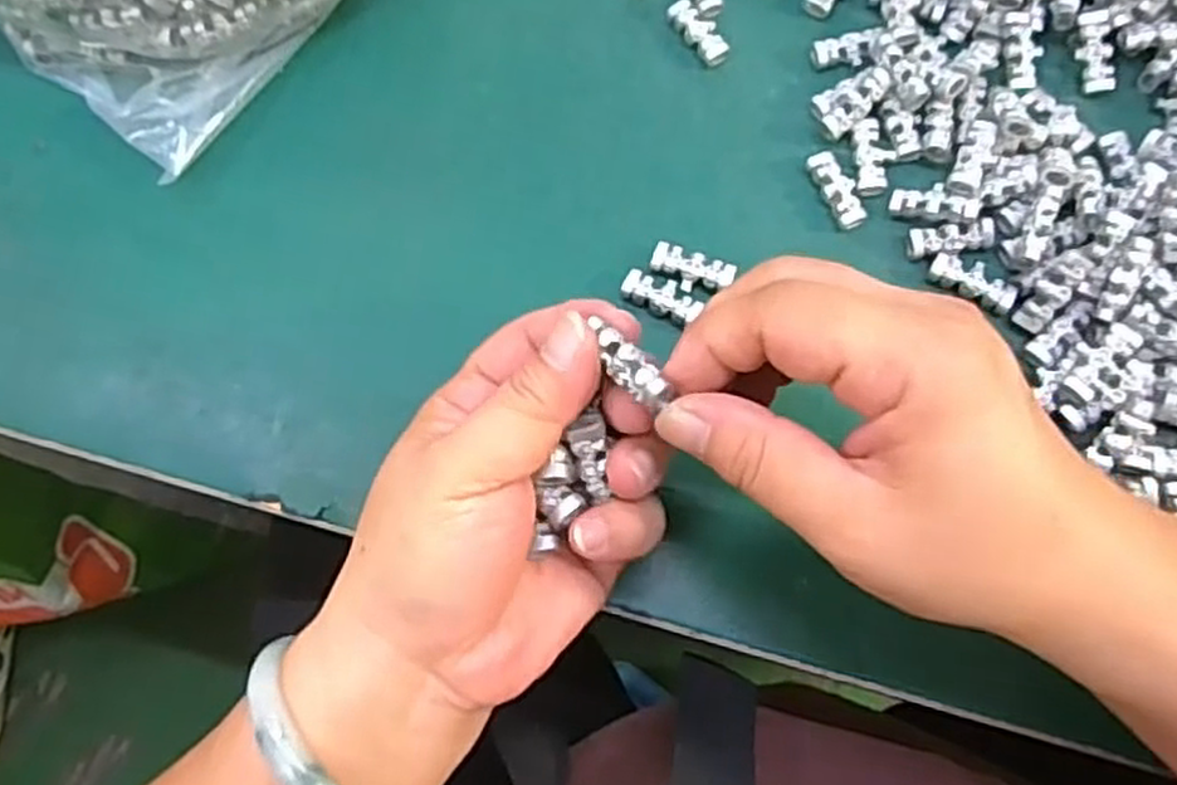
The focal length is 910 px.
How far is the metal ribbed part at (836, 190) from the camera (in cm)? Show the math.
Edge pixels: (817, 151), (857, 227)
Actual size ≈ 3.2 cm
Size in pixels = √((857 − 817)² + (227 − 151)²) = 86 px
Depth = focal length × actual size / size in pixels = 910 × 3.2 / 86 = 33.9 cm
